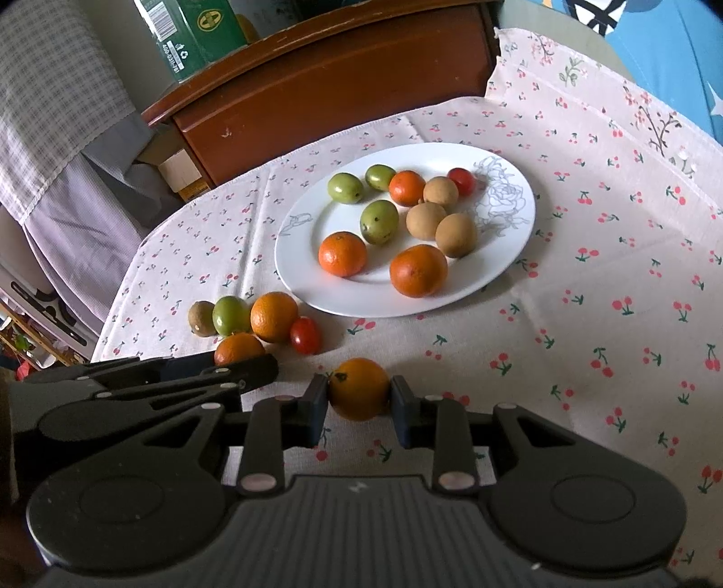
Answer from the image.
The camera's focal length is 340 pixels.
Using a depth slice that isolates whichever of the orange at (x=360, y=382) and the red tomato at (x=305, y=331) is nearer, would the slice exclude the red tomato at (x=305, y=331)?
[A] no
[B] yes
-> [B] yes
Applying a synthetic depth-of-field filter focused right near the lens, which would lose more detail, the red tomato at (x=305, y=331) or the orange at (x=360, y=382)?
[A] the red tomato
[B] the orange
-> [A] the red tomato
